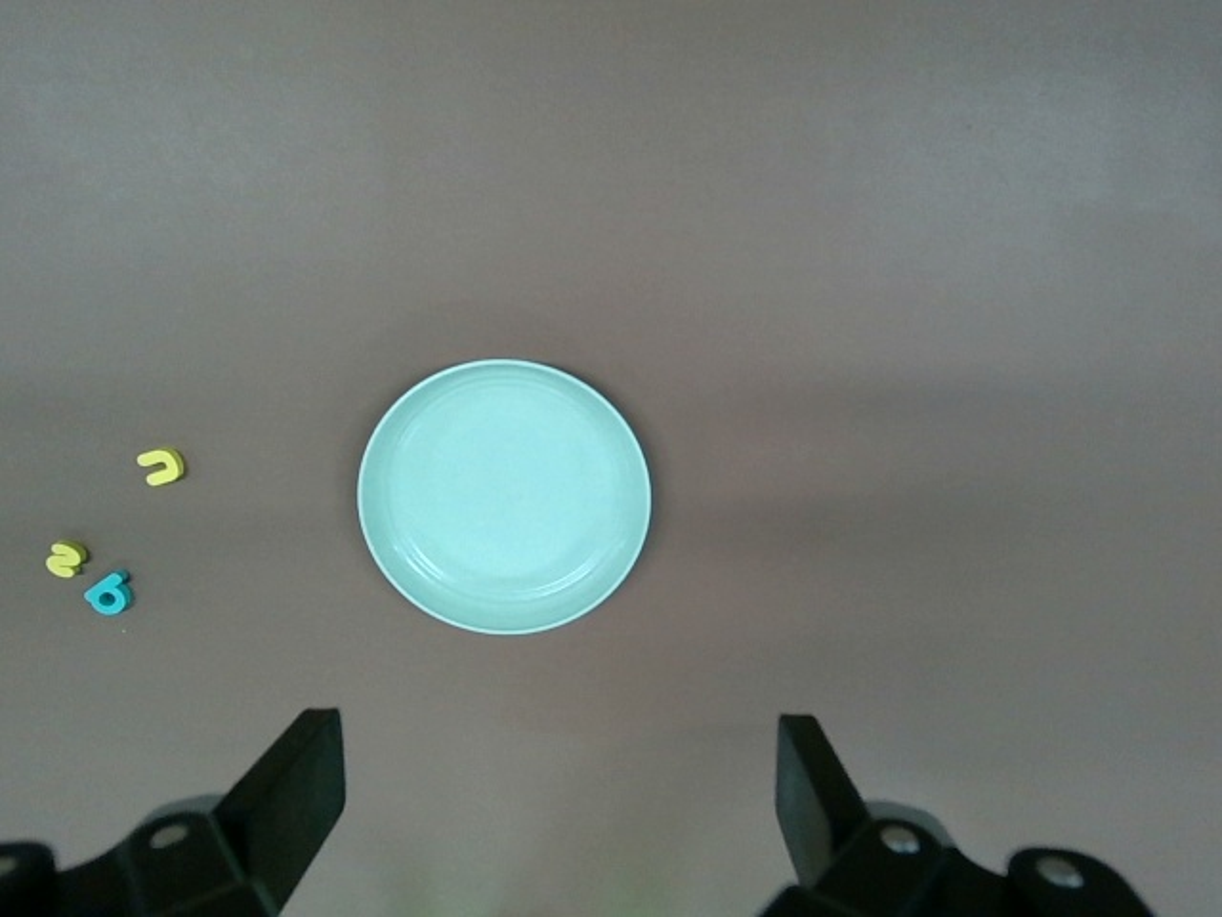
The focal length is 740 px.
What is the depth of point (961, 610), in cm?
57.2
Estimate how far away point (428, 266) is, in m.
0.477
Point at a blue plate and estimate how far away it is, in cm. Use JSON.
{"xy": [503, 488], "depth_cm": 52.1}
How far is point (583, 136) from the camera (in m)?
0.460
